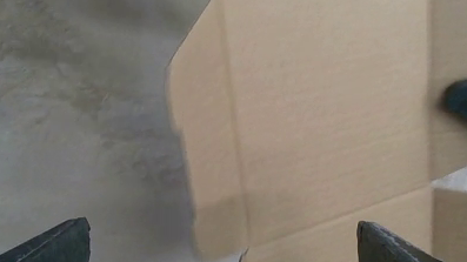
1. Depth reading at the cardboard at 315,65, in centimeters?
18.0 cm.
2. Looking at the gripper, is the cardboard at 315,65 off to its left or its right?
Right.
